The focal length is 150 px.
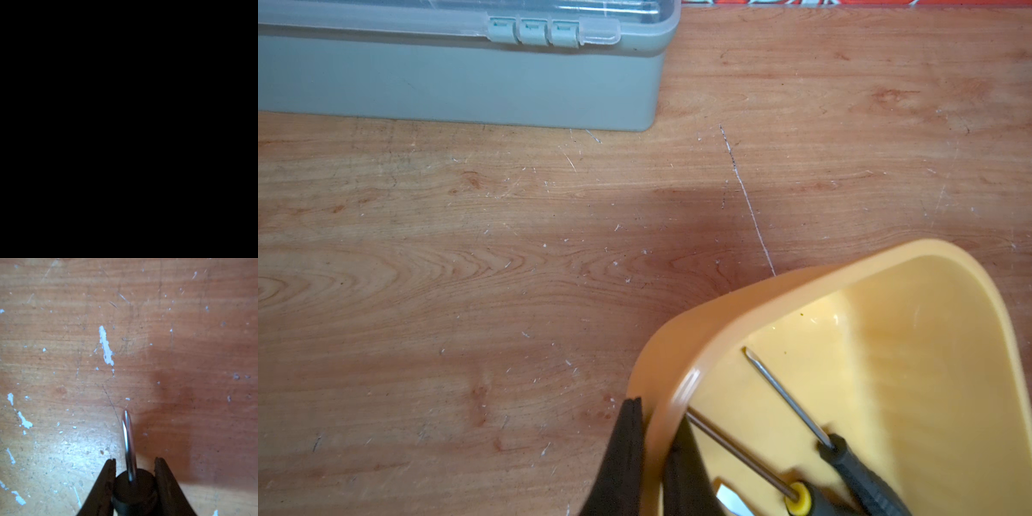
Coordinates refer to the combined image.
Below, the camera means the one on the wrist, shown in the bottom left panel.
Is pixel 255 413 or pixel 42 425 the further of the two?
pixel 42 425

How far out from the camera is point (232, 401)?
9.7 cm

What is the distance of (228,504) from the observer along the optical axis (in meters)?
0.103

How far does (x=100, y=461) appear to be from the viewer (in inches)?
4.63

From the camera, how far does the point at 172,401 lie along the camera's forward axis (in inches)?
4.09

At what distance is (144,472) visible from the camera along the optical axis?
0.264ft

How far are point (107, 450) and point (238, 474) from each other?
0.306 feet

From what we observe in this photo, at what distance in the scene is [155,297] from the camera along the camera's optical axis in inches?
3.94

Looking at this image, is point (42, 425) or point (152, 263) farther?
point (42, 425)

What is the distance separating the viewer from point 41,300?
115mm

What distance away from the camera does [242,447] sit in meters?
0.098

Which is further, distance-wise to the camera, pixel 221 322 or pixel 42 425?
pixel 42 425

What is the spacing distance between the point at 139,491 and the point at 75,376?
83mm

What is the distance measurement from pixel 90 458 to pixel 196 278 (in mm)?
143

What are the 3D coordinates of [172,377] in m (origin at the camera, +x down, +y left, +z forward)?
(-0.006, -0.031, 0.103)

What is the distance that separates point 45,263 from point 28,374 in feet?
0.258

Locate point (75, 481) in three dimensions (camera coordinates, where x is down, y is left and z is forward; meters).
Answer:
(0.071, 0.043, 0.123)
